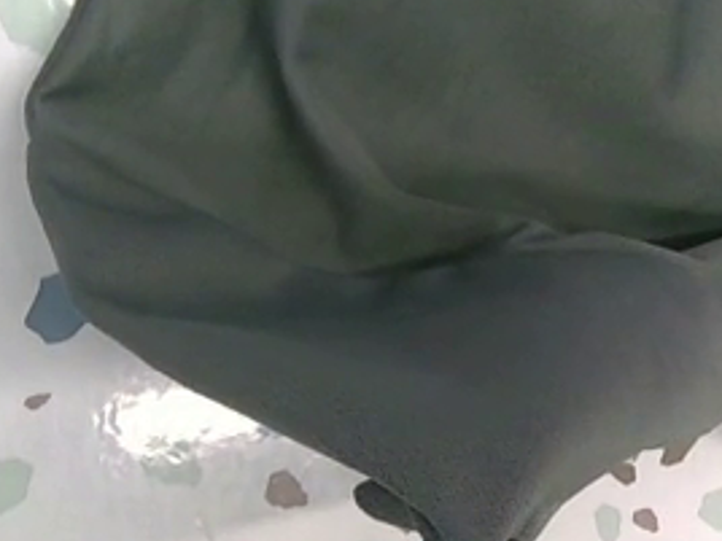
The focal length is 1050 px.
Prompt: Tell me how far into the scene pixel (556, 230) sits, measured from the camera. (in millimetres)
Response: 259

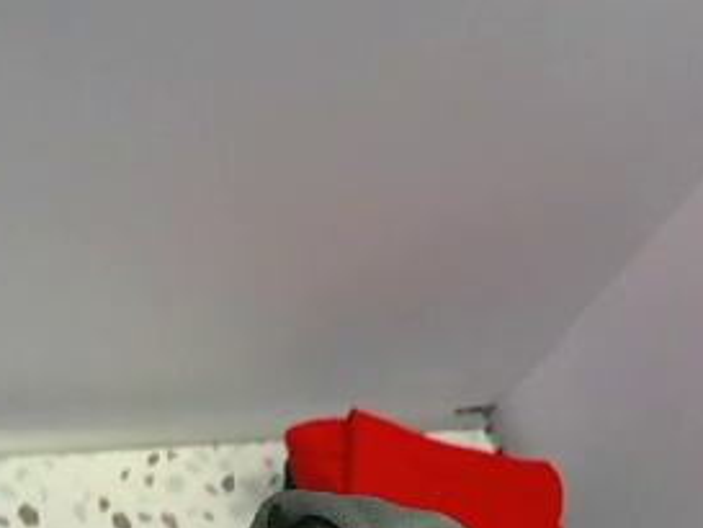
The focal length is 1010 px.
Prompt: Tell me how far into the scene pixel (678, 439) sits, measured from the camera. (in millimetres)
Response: 971

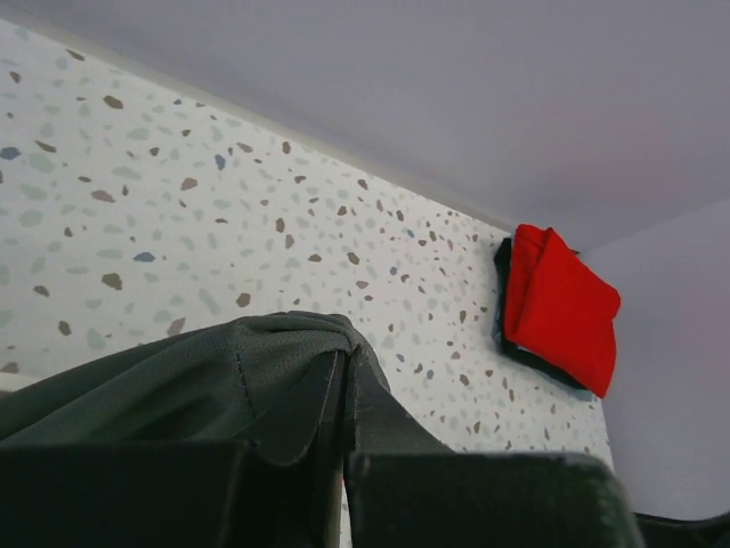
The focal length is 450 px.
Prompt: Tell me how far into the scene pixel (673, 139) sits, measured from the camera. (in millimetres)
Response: 681

